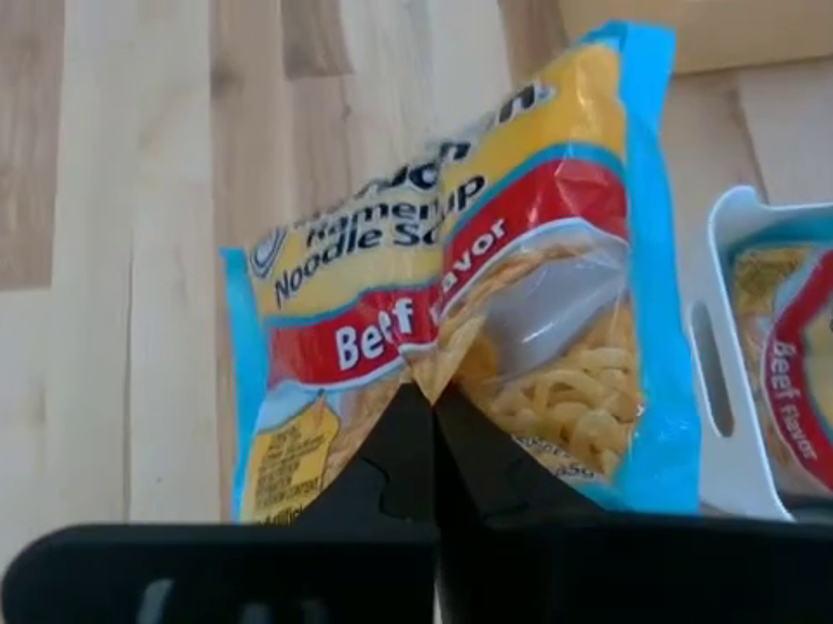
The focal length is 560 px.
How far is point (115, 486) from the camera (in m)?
0.273
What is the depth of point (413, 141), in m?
0.318
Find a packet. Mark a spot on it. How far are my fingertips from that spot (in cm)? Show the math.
Where the fingertips would meet: at (418, 411), depth ≈ 10.9 cm
Packet: at (821, 269), depth ≈ 22.9 cm
Forward = object depth − fingertip depth = 22.9 − 10.9 = 12.0 cm
Right of the fingertips ≈ 17.8 cm
Down from the fingertips ≈ -3.8 cm
Straight-line distance = √(forward² + right² + down²) = √(12.0² + 17.8² + (-3.8)²) = 21.8 cm
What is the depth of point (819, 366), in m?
0.222
